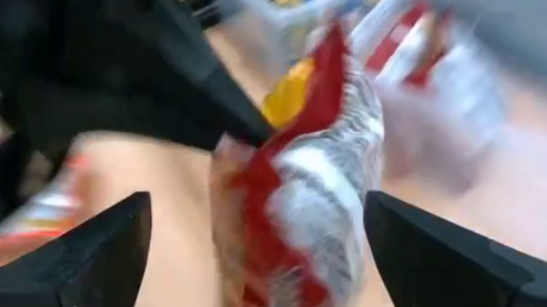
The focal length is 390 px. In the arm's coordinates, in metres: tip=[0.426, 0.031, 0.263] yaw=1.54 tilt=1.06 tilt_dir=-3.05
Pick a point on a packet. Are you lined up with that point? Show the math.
Packet: at (291, 186)
Spot straight below the gripper: (265, 208)
Error right in the image ≈ 0.008 m
Error up in the image ≈ 0.006 m
Image right, in the arm's axes = (cos(yaw), sin(yaw)) = (cos(1.54), sin(1.54)) = (0.031, 1.000)
Image up, in the arm's axes = (-sin(yaw), cos(yaw)) = (-1.000, 0.031)
Move = error right × image right + error up × image up = 0.008 × (0.031, 1.000) + 0.006 × (-1.000, 0.031) = (-0.006, 0.008) m
New position = tip + move = (0.426, 0.031) + (-0.006, 0.008) = (0.420, 0.039) m
Distance to move = √((-0.006)² + 0.008²) = 0.010 m
Lined up (within 0.02 m)? 0.010 < 0.02, so yes
